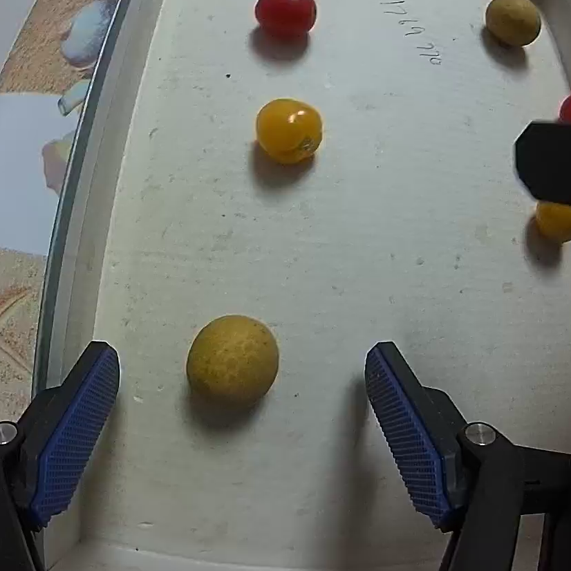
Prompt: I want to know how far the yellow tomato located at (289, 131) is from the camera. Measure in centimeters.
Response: 13.2 centimeters

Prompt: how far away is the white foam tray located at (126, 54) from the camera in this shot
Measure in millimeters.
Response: 142 millimeters

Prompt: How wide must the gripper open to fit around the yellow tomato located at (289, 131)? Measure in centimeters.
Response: 2.2 centimeters

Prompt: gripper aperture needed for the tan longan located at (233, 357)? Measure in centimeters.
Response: 2.5 centimeters

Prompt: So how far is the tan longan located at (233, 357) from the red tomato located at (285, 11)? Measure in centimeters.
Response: 12.3 centimeters

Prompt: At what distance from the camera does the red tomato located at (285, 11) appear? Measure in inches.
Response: 5.7 inches

